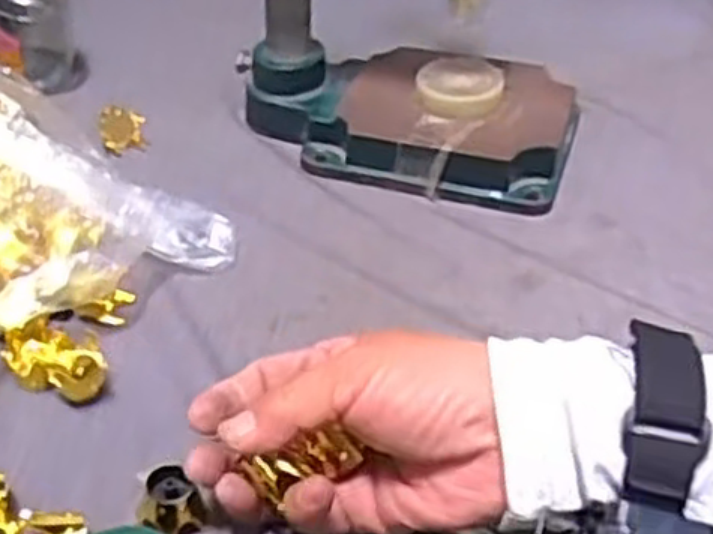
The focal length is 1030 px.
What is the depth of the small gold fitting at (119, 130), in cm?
65.0
